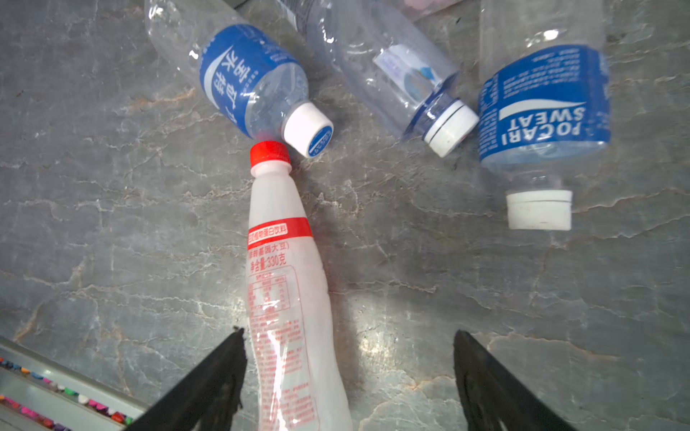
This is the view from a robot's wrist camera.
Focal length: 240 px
Query: Sweeping your eyes across the image from right to left, which do you reach first, the white red-capped bottle at [303, 400] or the Pocari Sweat bottle at [544, 133]?
Result: the Pocari Sweat bottle
Query: Suppose this picture is shown in a mirrored, selfie-style preview. Does the Pocari Sweat bottle at [544, 133] appear on the right or left side of the white red-capped bottle at [303, 400]?
Result: left
Query: Scrolling through this picture from its upper end, which of the white red-capped bottle at [303, 400] or the Pocari Sweat bottle at [544, 133] do you come across first?
Result: the Pocari Sweat bottle
